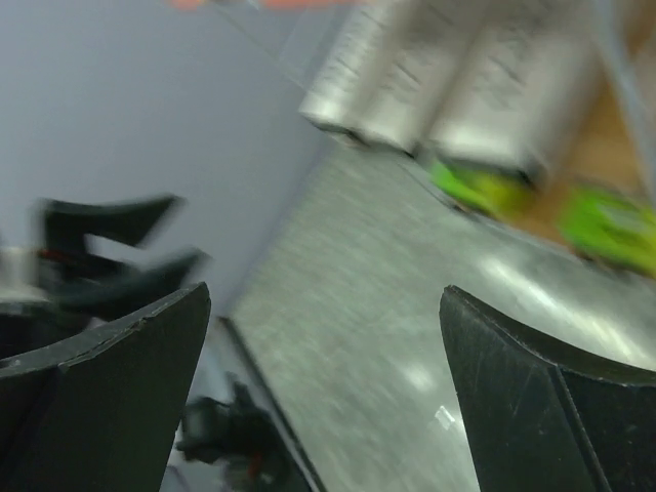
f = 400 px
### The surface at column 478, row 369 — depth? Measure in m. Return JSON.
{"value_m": 0.108}

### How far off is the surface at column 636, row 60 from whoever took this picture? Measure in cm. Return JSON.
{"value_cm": 22.1}

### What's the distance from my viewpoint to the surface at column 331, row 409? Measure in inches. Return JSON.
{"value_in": 24.1}

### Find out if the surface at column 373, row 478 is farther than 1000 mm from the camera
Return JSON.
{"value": false}

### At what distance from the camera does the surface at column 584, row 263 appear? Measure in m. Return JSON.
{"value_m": 0.436}

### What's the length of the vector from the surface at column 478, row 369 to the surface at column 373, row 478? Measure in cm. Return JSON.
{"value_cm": 50.1}

